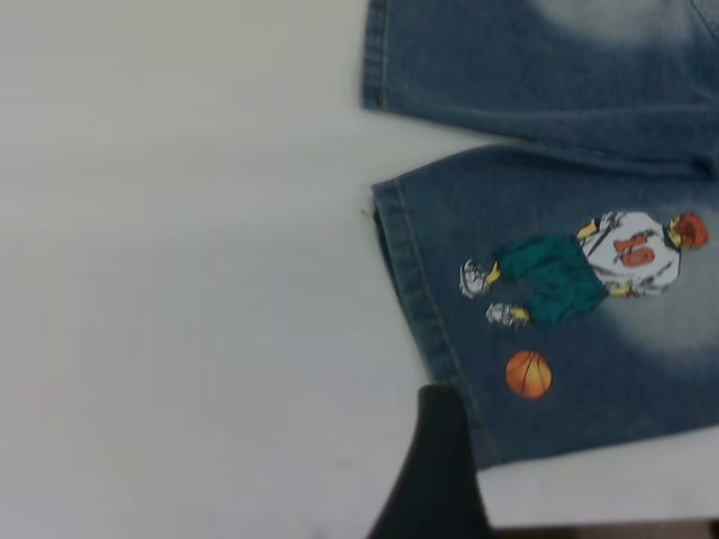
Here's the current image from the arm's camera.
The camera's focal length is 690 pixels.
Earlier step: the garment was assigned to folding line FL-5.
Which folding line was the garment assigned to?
Folding line FL-5
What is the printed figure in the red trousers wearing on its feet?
The printed figure's trousers are green, not red, and it has white shoes on its feet.
In this picture, how far from the camera is the spot at pixel <312, 234> in cm? Tell me briefly.
I'd say 43.6cm.
How far apart, point to point, are the printed leg at <553, 301> and the spot at pixel <15, 274> in cm? Tell me briefly.
About 32.1cm, straight-line.
How far is the printed leg at <553, 301> from where the picture was taken in cm? Tell me briefly.
Maybe 42.3cm.
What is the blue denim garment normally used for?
Wearing on the legs
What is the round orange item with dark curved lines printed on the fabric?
Basketball
